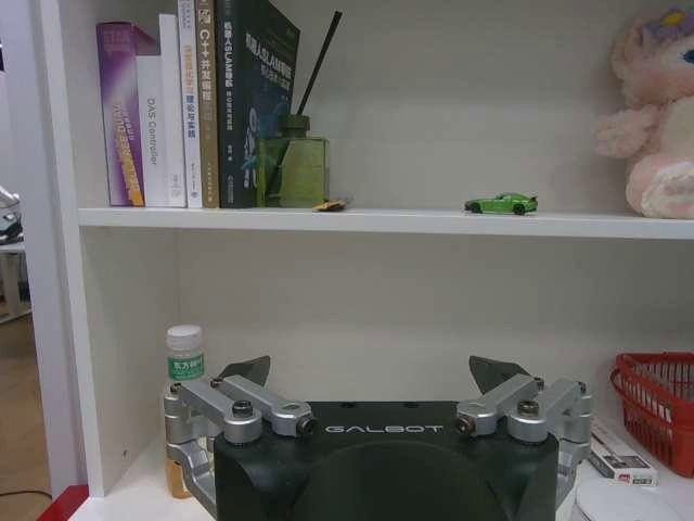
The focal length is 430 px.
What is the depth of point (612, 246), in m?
0.68
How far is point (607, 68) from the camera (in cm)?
63.3
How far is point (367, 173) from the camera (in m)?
0.67
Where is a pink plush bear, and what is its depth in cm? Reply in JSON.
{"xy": [652, 135], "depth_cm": 55.2}
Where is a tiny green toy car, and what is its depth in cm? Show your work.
Location: (506, 203)
Endpoints: (465, 204), (537, 204)
Size in the image = 537 - 465 = 72 px
Physical size ≈ 7.9 cm
Distance from the camera = focal length × physical size / size in the image = 430 × 7.9 / 72 = 47.2 cm
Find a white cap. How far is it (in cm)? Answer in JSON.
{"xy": [184, 337], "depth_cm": 49.5}
